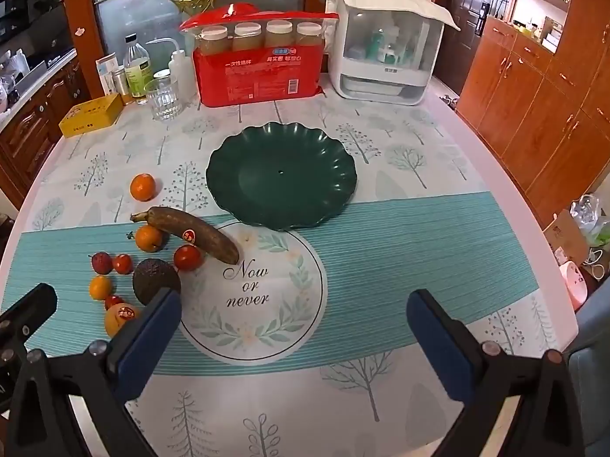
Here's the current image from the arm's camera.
the plate at [277, 177] width estimate: 9.5 in
camera-nearest of the plate at [277, 177] and the brown banana: The brown banana
